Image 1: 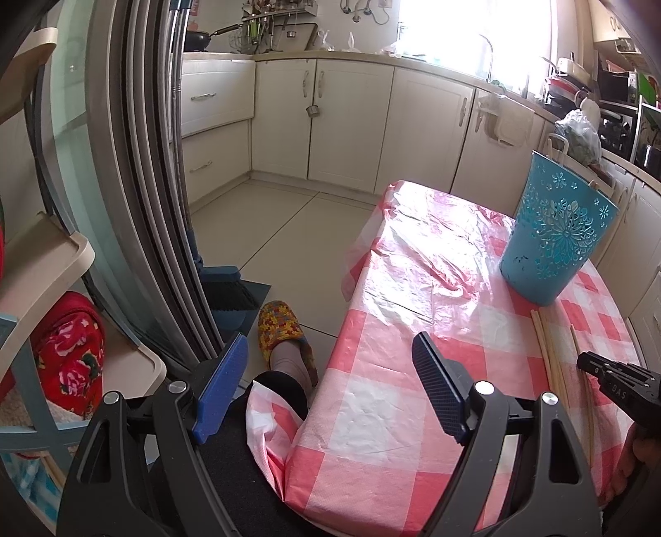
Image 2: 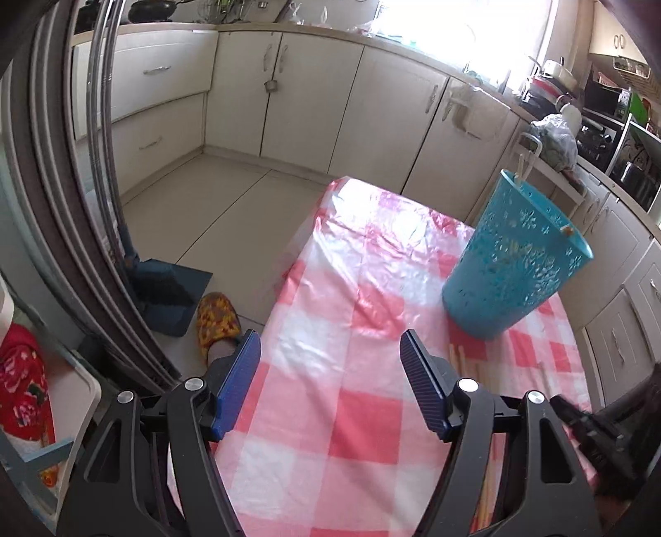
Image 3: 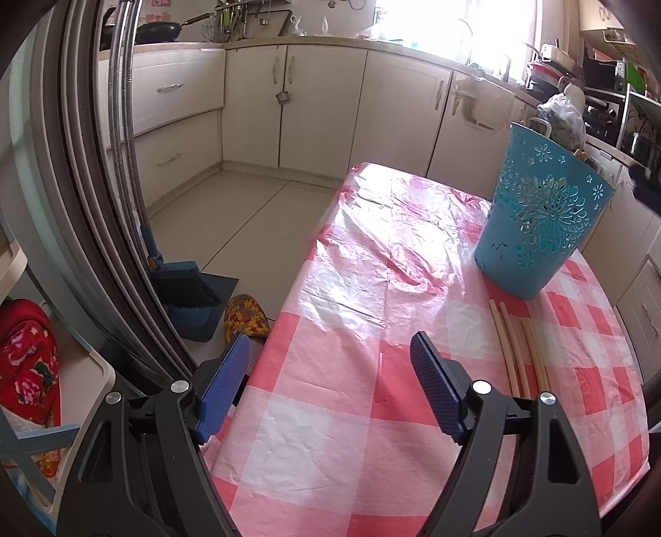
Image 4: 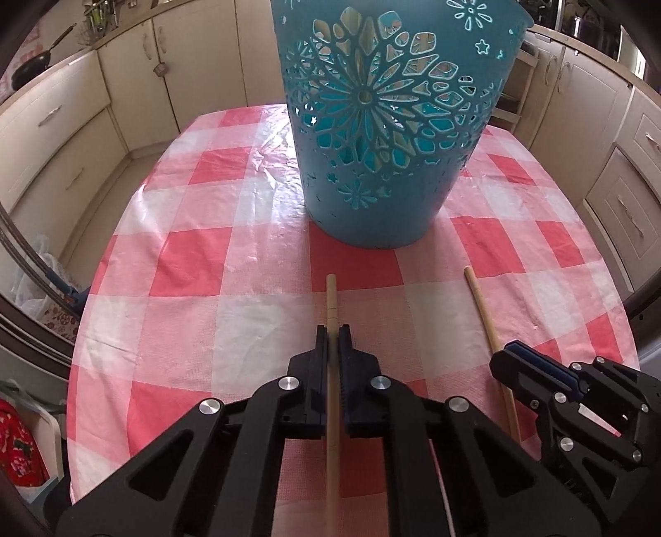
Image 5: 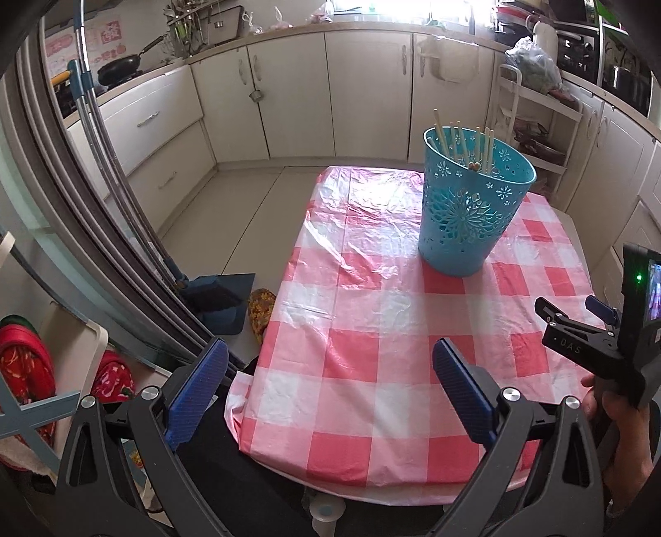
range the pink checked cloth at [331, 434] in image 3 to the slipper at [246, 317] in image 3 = 18.8 inches
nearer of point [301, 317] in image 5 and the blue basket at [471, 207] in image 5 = The blue basket at [471, 207] in image 5
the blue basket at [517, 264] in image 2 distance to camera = 7.1 inches
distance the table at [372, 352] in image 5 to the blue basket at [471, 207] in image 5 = 7.1 inches
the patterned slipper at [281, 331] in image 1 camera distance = 22.2 inches
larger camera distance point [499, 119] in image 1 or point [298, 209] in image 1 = Point [298, 209] in image 1
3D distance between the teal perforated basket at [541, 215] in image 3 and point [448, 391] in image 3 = 7.5 inches
